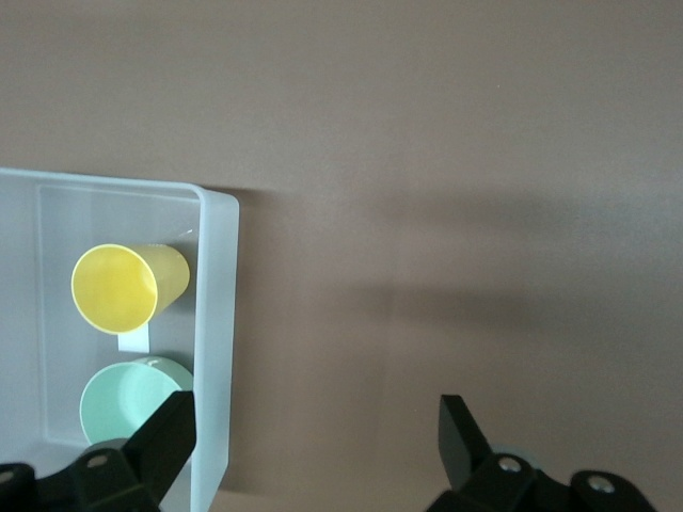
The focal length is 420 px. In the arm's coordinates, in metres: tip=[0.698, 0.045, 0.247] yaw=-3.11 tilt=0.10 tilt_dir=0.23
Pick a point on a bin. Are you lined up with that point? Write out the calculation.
Bin: pixel (213, 341)
Spot straight below the gripper: (358, 295)
Gap right in the image ≈ -0.127 m
Gap up in the image ≈ -0.031 m
Image right, in the arm's axes = (cos(yaw), sin(yaw)) = (cos(-3.11), sin(-3.11)) = (-1.000, -0.032)
Image up, in the arm's axes = (-sin(yaw), cos(yaw)) = (0.032, -1.000)
Move = gap right × image right + gap up × image up = -0.127 × (-1.000, -0.032) + (-0.031) × (0.032, -1.000) = (0.126, 0.035) m
Target = tip + move = (0.698, 0.045) + (0.126, 0.035) = (0.824, 0.080) m
Length of the move = √(0.126² + 0.035²) = 0.131 m
Lined up (within 0.02 m)? 0.131 ≥ 0.02, so no
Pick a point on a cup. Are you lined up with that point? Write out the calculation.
Cup: pixel (127, 287)
Spot straight below the gripper: (358, 295)
Gap right in the image ≈ -0.219 m
Gap up in the image ≈ 0.016 m
Image right, in the arm's axes = (cos(yaw), sin(yaw)) = (cos(-3.11), sin(-3.11)) = (-1.000, -0.032)
Image up, in the arm's axes = (-sin(yaw), cos(yaw)) = (0.032, -1.000)
Move = gap right × image right + gap up × image up = -0.219 × (-1.000, -0.032) + 0.016 × (0.032, -1.000) = (0.220, -0.009) m
Target = tip + move = (0.698, 0.045) + (0.220, -0.009) = (0.918, 0.036) m
Length of the move = √(0.220² + (-0.009)²) = 0.220 m
Lined up (within 0.02 m)? 0.220 ≥ 0.02, so no
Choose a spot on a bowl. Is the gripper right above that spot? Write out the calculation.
Bowl: pixel (127, 397)
Spot straight below the gripper: (358, 295)
Gap right in the image ≈ -0.257 m
Gap up in the image ≈ -0.114 m
Image right, in the arm's axes = (cos(yaw), sin(yaw)) = (cos(-3.11), sin(-3.11)) = (-1.000, -0.032)
Image up, in the arm's axes = (-sin(yaw), cos(yaw)) = (0.032, -1.000)
Move = gap right × image right + gap up × image up = -0.257 × (-1.000, -0.032) + (-0.114) × (0.032, -1.000) = (0.253, 0.122) m
Target = tip + move = (0.698, 0.045) + (0.253, 0.122) = (0.951, 0.167) m
Length of the move = √(0.253² + 0.122²) = 0.281 m
Lined up (within 0.02 m)? 0.281 ≥ 0.02, so no
